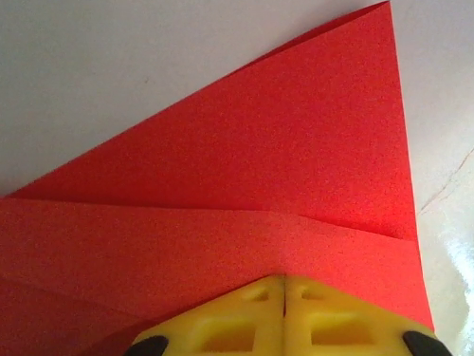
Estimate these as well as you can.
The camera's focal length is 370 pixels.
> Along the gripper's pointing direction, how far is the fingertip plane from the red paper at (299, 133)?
0.6 centimeters.
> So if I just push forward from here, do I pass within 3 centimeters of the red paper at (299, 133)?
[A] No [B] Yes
[A]
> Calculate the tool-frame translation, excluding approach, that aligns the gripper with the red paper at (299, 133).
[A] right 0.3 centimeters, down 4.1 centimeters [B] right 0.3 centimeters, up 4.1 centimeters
[B]
